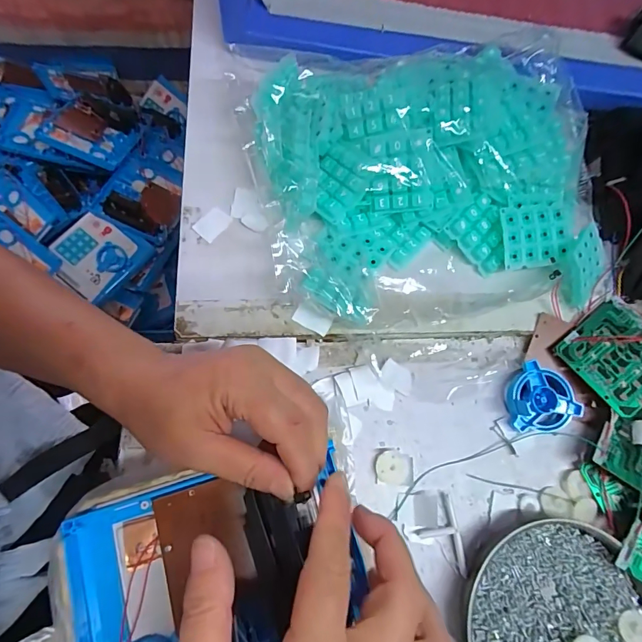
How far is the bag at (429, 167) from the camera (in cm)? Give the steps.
Endpoints: (265, 184), (584, 184)
Real size ≈ 26.2 cm
Size in pixels = 584 - 265 = 319 px
Focal length ≈ 410 px
Distance = focal length * real size / size in pixels = 410 * 26.2 / 319 = 33.7 cm
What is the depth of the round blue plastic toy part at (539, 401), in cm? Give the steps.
Endpoints: (504, 405), (583, 405)
Real size ≈ 6.2 cm
Size in pixels = 583 - 504 = 79 px
Distance = focal length * real size / size in pixels = 410 * 6.2 / 79 = 32.2 cm
